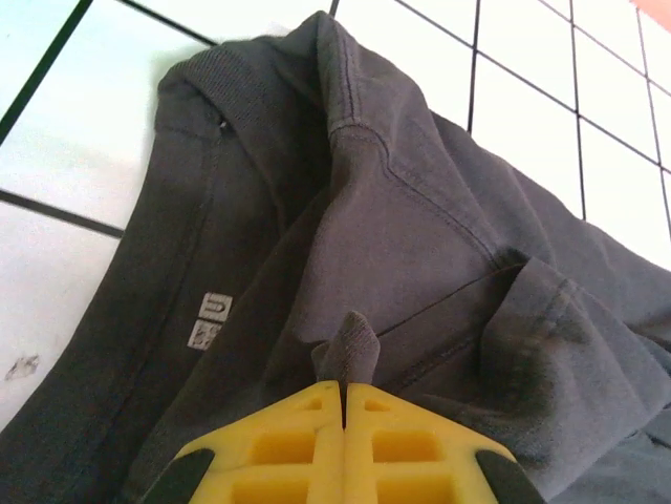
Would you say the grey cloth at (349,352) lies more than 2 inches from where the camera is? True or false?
True

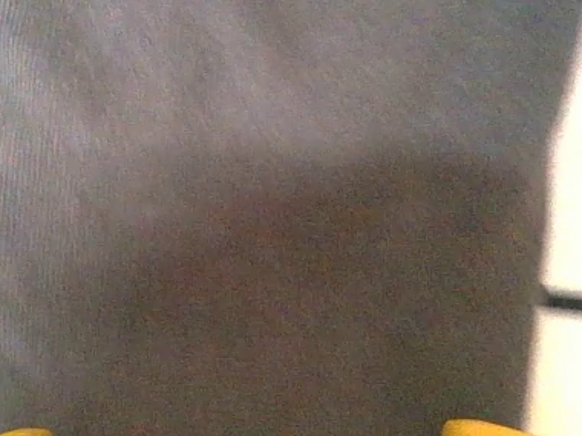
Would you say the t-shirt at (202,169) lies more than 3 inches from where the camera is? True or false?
True

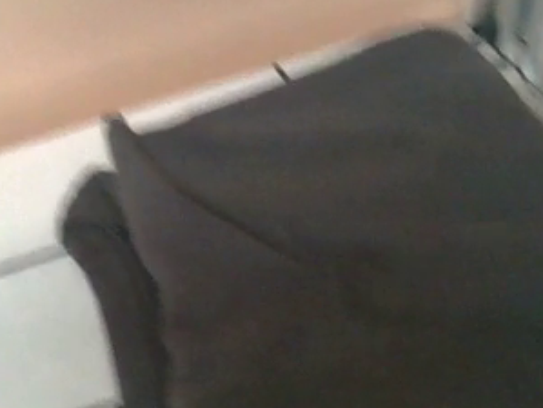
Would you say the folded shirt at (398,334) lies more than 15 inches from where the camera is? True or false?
False

